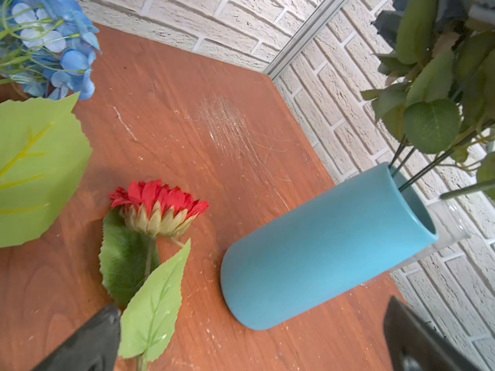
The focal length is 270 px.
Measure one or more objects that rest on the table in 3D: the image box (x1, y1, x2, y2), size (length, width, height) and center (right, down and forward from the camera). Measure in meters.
1. red artificial flower: [110, 180, 209, 237]; [0.076, 0.031, 0.070]; [-0.096, 0.030, 0.266] m

